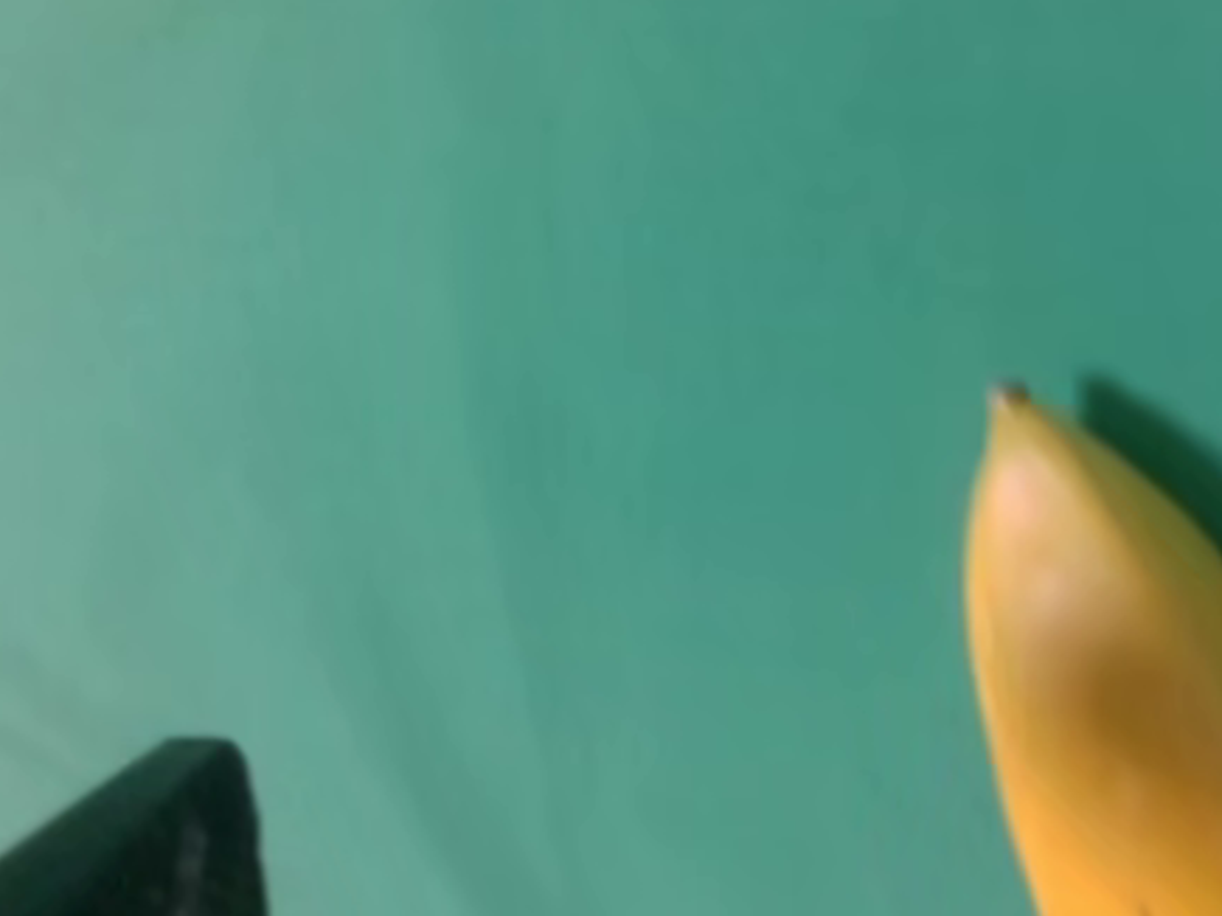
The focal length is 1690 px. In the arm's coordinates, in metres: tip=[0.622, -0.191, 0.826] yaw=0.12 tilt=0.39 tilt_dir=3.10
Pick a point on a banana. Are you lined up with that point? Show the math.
Banana: at (1167, 796)
Going straight down, the gripper lands at: (1088, 518)
Offset right in the image ≈ 0.010 m
Offset up in the image ≈ -0.023 m
Image right, in the arm's axes = (cos(yaw), sin(yaw)) = (cos(0.12), sin(0.12)) = (0.993, 0.120)
Image up, in the arm's axes = (-sin(yaw), cos(yaw)) = (-0.120, 0.993)
Move = offset right × image right + offset up × image up = 0.010 × (0.993, 0.120) + (-0.023) × (-0.120, 0.993) = (0.013, -0.022) m
Target = tip + move = (0.622, -0.191) + (0.013, -0.022) = (0.635, -0.213) m
Length of the move = √(0.013² + (-0.022)²) = 0.026 m
Lined up (within 0.02 m)? 0.026 ≥ 0.02, so no
